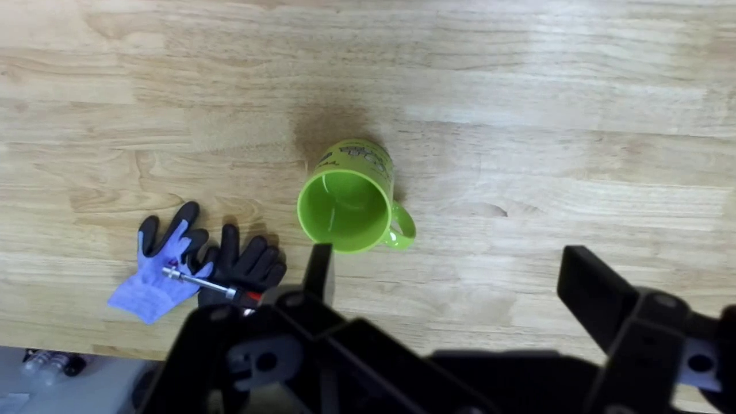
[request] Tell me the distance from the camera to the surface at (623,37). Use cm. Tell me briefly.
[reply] About 37.9 cm from the camera.
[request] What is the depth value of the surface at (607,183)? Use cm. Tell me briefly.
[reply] Roughly 43.9 cm from the viewpoint.
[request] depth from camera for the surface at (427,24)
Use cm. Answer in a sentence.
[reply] The surface at (427,24) sits about 38.9 cm away.
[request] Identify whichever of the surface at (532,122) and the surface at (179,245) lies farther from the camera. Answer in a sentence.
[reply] The surface at (179,245) is further.
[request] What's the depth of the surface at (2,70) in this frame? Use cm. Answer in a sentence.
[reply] The depth is 44.5 cm.
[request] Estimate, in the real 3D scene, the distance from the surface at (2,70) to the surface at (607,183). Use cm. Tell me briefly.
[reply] About 64.5 cm, straight-line.
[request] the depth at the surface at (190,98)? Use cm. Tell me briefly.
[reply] 43.9 cm or so.
